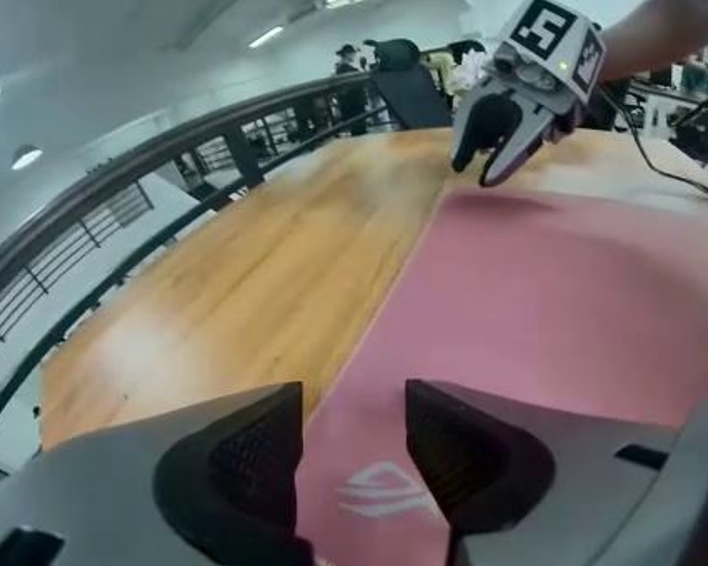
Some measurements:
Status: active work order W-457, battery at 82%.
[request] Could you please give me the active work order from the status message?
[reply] W-457
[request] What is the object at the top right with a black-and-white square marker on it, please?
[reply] Another gripper
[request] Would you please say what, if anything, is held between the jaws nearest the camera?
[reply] Nothing
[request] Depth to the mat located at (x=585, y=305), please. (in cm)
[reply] 15.5 centimeters
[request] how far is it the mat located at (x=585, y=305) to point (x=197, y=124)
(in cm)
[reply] 88.7 centimeters
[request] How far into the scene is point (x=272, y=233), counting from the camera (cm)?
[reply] 36.9 centimeters
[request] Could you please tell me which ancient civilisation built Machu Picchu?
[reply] Machu Picchu was built by the Inca civilisation.
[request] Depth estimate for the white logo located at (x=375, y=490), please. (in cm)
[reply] 11.9 centimeters
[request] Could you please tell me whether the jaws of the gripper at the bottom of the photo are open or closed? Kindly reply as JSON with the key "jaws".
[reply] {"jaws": "open"}
